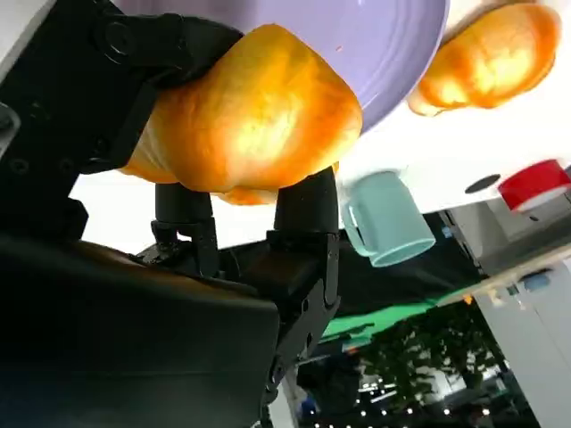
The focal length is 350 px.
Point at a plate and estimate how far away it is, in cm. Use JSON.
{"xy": [379, 44], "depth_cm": 22.3}
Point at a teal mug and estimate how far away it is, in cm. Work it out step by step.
Location: (393, 234)
Edge pixels: (359, 180), (404, 260)
Apparent size = sqrt((404 - 359)^2 + (260 - 180)^2) = 92 px
Actual size ≈ 10.9 cm
Distance from the camera = focal length * actual size / apparent size = 350 * 10.9 / 92 = 41.5 cm
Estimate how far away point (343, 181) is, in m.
0.41
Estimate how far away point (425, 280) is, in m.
0.95
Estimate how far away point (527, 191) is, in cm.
54.4
